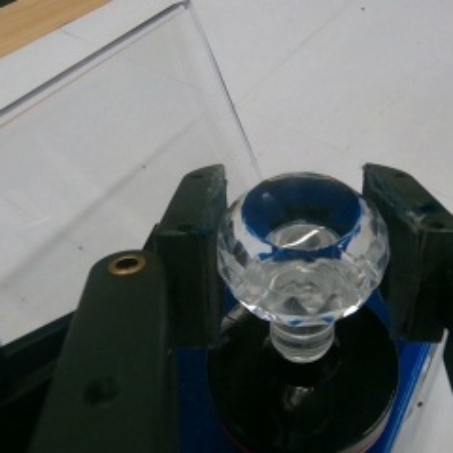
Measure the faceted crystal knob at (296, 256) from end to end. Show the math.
Real size ~ 3.5 cm
Opposite edges: (231, 205), (359, 305)
Size in pixels = sqrt((359 - 231)**2 + (305 - 205)**2) = 162 px
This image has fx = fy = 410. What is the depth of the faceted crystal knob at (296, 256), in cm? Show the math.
Distance from the camera = focal length * real size / size in pixels = 410 * 3.5 / 162 = 8.9 cm
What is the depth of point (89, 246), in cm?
18.2
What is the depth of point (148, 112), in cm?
23.6
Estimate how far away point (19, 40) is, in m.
0.303
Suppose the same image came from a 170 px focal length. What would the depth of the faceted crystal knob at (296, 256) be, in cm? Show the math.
Distance from the camera = focal length * real size / size in pixels = 170 * 3.5 / 162 = 3.7 cm
